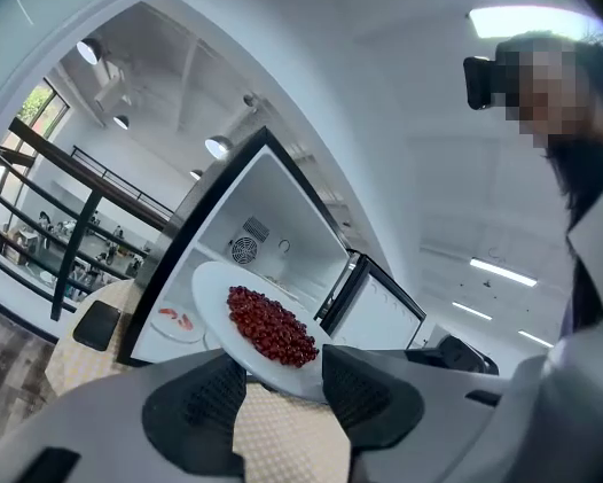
depth separation the point at (x=401, y=261) to the point at (x=159, y=166): 63.2 centimeters
the point at (x=170, y=334) to the point at (x=295, y=290) dist: 36.6 centimeters
depth at the point at (x=170, y=334): 26.9 centimeters
nearest to cam (the point at (x=295, y=290)|the point at (x=257, y=152)): the point at (x=257, y=152)
